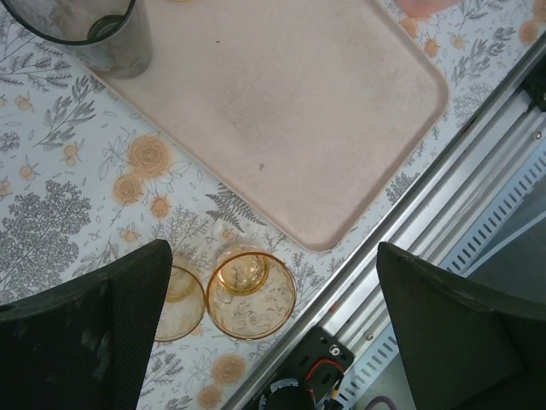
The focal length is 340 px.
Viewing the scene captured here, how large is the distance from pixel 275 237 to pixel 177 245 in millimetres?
112

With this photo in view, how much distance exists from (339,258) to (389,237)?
7.2 centimetres

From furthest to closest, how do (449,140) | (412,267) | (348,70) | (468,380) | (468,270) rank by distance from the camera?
(468,270), (449,140), (348,70), (412,267), (468,380)

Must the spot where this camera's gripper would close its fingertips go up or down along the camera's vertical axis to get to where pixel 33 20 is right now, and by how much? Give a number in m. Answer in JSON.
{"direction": "up", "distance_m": 0.143}

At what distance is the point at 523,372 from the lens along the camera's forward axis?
6.1 centimetres

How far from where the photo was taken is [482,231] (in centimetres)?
45.0

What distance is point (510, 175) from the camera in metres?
0.448

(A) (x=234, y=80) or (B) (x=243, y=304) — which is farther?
(B) (x=243, y=304)

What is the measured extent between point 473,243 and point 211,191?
0.355m

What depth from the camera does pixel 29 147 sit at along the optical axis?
336 mm

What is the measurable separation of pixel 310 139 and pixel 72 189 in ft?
0.865

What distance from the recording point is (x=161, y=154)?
0.361 m

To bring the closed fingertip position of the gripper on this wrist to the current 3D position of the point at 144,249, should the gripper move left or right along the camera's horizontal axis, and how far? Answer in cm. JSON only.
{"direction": "left", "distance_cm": 4.9}

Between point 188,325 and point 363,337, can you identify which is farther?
point 363,337

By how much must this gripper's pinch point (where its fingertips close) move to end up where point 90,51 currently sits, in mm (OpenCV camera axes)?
(-124, -124, 78)

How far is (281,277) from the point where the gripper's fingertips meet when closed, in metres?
0.201

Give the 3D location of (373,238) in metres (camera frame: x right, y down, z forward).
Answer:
(0.130, 0.042, 0.421)

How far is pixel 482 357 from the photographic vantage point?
0.239 ft

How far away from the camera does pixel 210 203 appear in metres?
0.376

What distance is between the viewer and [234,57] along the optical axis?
36.0cm

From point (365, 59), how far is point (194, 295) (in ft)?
1.092

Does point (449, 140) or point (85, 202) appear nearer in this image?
point (85, 202)

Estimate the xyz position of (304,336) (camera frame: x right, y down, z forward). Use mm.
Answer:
(43, 163, 416)

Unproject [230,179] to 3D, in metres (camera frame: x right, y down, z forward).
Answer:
(-0.044, -0.029, 0.375)

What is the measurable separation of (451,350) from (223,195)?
1.027 ft

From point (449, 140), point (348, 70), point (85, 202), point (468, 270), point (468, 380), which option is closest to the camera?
point (468, 380)

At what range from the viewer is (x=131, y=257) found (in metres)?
0.118
